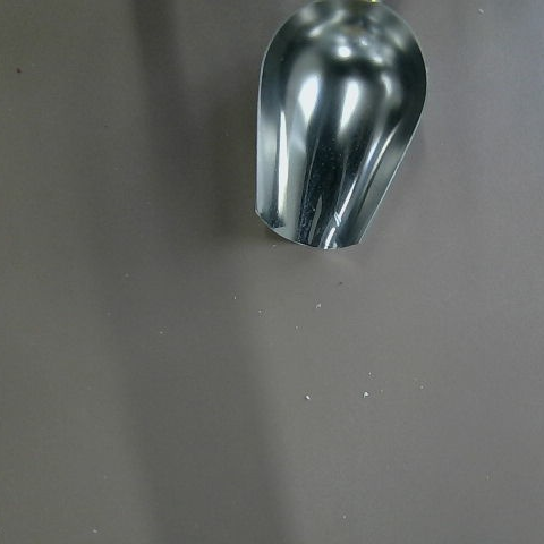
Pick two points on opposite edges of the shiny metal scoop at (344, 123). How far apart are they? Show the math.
Actual span ≈ 9.5 cm
Edges: (258, 121), (417, 126)
Span in pixels = sqrt((417 - 258)^2 + (126 - 121)^2) = 159 px
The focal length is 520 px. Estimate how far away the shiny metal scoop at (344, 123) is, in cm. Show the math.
Depth = focal length * actual span / span in pixels = 520 * 9.5 / 159 = 31.1 cm
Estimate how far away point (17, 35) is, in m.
0.33
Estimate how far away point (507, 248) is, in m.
0.35
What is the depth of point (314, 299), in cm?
34.8
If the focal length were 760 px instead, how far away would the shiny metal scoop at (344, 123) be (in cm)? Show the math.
Depth = focal length * actual span / span in pixels = 760 * 9.5 / 159 = 45.4 cm
